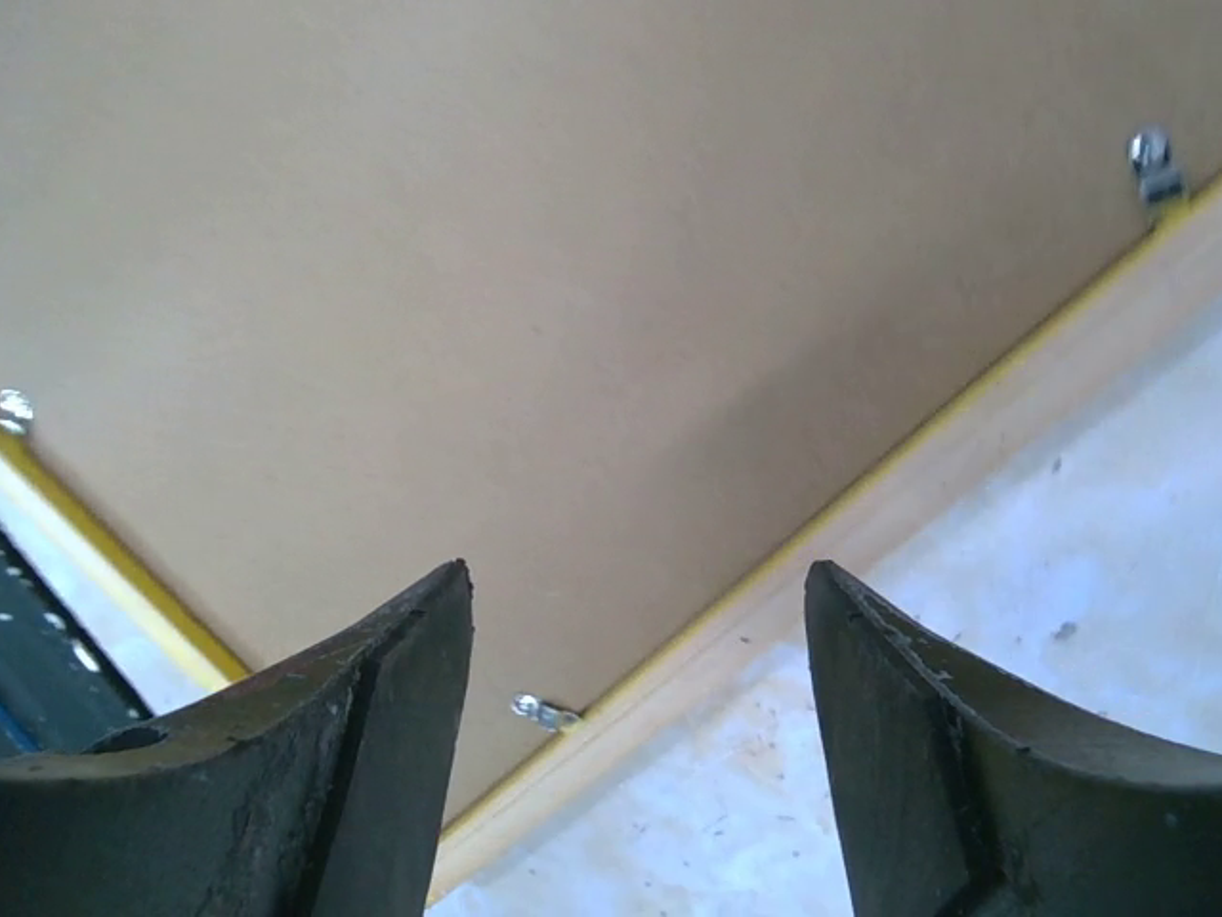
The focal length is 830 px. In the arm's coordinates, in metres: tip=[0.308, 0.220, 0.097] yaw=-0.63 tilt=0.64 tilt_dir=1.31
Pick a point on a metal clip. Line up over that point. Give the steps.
Metal clip: pixel (533, 707)
Spot straight below the gripper: (714, 473)
Offset right in the picture ≈ -0.057 m
Offset up in the picture ≈ -0.082 m
Picture right, in the arm's axes = (cos(yaw), sin(yaw)) = (cos(-0.63), sin(-0.63)) = (0.808, -0.589)
Picture up, in the arm's axes = (-sin(yaw), cos(yaw)) = (0.589, 0.808)
Move = offset right × picture right + offset up × picture up = -0.057 × (0.808, -0.589) + (-0.082) × (0.589, 0.808) = (-0.094, -0.033) m
New position = tip + move = (0.308, 0.220) + (-0.094, -0.033) = (0.214, 0.187) m
Distance to move = √((-0.094)² + (-0.033)²) = 0.100 m
Lined up before the move (within 0.02 m)? 0.100 ≥ 0.02, so no
